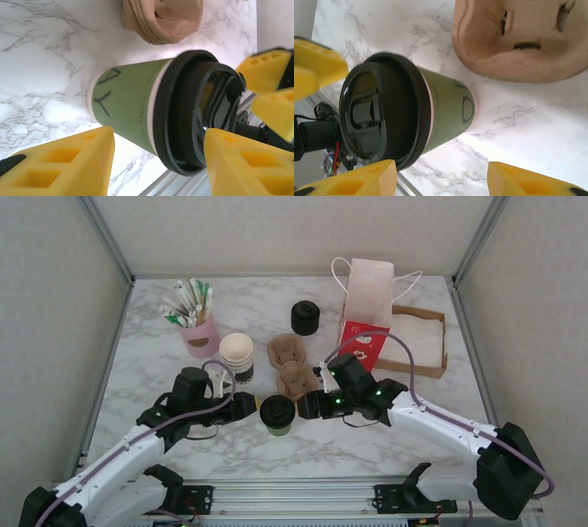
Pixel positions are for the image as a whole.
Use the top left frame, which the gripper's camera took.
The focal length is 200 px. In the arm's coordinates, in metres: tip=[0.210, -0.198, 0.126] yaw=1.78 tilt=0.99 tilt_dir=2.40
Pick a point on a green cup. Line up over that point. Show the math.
Green cup: pixel (131, 102)
Spot straight below the gripper: (57, 108)
Offset right in the image ≈ 0.015 m
Offset up in the image ≈ 0.011 m
Image right, in the arm's axes = (cos(yaw), sin(yaw)) = (cos(1.78), sin(1.78)) = (-0.208, 0.978)
Image up, in the arm's axes = (-sin(yaw), cos(yaw)) = (-0.978, -0.208)
Move = offset right * image right + offset up * image up = 0.015 * (-0.208, 0.978) + 0.011 * (-0.978, -0.208) = (-0.014, 0.012) m
New position = tip + move = (0.210, -0.198) + (-0.014, 0.012) = (0.196, -0.186) m
Distance to move = sqrt((-0.014)^2 + 0.012^2) = 0.018 m
Lined up already (within 0.02 m)? 0.018 < 0.02, so yes
